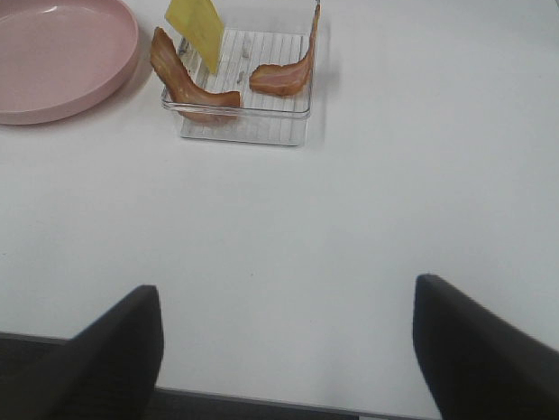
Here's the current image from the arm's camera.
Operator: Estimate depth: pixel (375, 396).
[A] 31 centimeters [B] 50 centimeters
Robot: [A] 31 centimeters
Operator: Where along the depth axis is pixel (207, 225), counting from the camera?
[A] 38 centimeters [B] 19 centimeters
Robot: [A] 38 centimeters
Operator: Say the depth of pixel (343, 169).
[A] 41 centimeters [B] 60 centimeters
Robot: [A] 41 centimeters
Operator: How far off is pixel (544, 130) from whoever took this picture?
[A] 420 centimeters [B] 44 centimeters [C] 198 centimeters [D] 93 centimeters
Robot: [B] 44 centimeters
